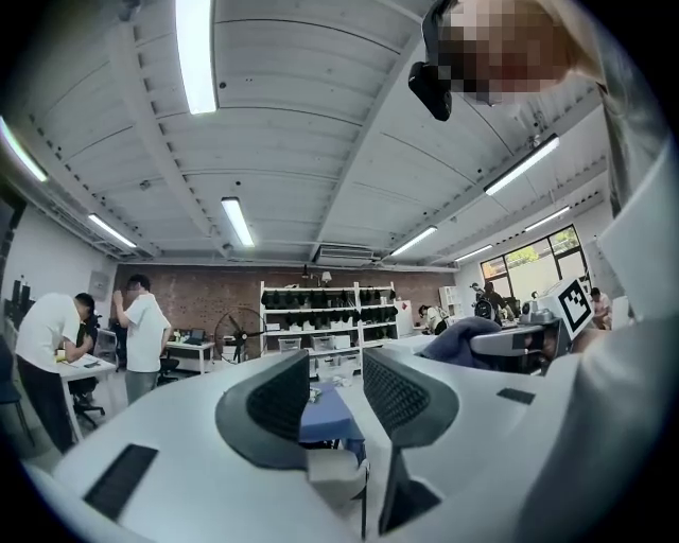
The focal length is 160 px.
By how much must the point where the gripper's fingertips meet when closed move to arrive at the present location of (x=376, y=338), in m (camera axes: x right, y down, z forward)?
(0.942, 1.517, 3.440)

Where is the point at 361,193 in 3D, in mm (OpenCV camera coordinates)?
(365, -1134, 2141)

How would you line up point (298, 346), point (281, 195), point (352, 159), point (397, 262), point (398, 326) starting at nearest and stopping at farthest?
point (352, 159)
point (281, 195)
point (298, 346)
point (398, 326)
point (397, 262)

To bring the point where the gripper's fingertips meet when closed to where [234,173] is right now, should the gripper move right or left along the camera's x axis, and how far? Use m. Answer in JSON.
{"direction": "left", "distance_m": 1.208}

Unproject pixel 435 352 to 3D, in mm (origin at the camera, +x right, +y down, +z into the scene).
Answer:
(123, 99, 167)

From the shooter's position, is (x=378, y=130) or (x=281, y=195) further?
(x=281, y=195)

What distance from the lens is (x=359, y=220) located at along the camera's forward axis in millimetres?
2789

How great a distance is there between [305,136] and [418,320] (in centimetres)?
507.2

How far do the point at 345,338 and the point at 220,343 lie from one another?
271.6 cm

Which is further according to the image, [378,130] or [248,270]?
[248,270]

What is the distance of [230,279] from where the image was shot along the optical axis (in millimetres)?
3369

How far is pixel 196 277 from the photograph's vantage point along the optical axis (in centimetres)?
311.4

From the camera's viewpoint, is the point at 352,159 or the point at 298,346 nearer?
the point at 352,159

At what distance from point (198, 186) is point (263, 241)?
64.29 inches

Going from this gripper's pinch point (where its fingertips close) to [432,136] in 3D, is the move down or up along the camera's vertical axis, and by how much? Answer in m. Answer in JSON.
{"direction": "up", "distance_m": 1.499}

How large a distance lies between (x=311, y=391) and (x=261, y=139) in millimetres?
2273

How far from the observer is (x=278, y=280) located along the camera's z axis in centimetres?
371.4

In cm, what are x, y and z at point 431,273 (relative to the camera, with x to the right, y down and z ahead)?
(341.6, 2.4, 522.9)

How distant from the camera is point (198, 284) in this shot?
3084 millimetres

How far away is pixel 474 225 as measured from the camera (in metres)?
2.919

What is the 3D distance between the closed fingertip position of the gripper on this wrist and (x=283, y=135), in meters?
1.851

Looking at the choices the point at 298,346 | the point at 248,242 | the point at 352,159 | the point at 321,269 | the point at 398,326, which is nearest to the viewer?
the point at 352,159

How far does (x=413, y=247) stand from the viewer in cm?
407.0

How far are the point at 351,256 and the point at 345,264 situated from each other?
1.833 ft

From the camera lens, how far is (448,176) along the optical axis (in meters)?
1.752

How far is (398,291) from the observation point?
454.9 centimetres

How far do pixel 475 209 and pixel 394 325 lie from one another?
3.013 metres
